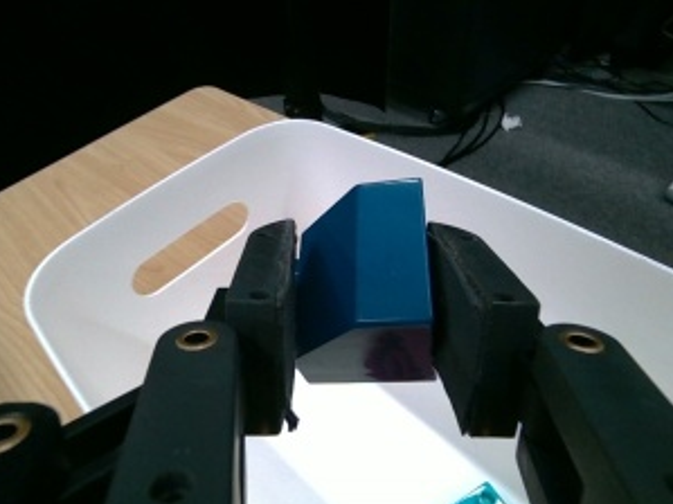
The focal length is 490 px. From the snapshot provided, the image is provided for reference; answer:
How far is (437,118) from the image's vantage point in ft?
5.280

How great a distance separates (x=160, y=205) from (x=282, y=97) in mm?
1295

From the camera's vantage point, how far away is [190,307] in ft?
0.992

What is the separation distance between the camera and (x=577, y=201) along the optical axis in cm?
142.0

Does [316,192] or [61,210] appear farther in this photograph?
[61,210]

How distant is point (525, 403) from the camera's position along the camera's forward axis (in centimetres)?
7.6

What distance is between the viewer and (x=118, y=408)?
67 mm

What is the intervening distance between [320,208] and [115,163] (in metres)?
0.334

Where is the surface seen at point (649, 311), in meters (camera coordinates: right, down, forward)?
(0.126, 0.024, 0.200)

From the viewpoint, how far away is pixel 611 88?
70.87 inches

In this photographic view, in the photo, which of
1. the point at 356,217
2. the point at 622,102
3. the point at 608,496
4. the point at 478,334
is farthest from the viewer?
the point at 622,102

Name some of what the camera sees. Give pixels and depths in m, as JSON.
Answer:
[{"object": "dark blue block", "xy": [368, 277], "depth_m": 0.091}]

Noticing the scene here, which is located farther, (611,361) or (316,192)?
(316,192)

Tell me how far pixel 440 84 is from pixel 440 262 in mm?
1514

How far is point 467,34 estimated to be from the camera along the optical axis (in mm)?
1357

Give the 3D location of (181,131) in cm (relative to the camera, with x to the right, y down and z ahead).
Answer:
(-18.5, -14.3, 57.4)

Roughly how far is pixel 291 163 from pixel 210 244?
0.167 m

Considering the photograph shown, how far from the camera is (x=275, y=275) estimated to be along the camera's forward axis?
0.272 feet
